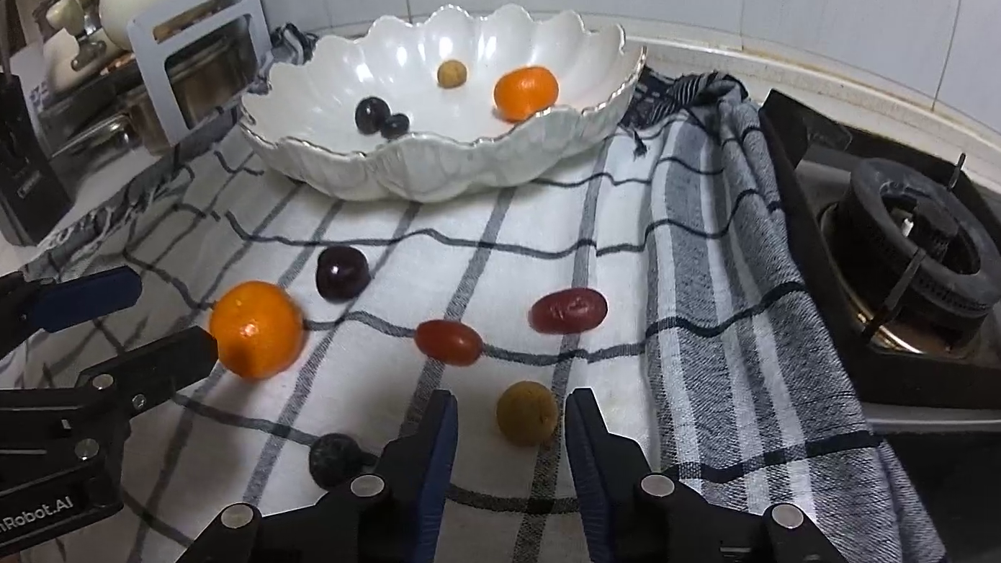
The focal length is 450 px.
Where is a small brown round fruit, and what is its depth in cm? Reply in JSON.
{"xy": [526, 409], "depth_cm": 14.9}
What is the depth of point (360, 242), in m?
0.242
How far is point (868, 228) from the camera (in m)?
0.164
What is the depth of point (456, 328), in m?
0.180
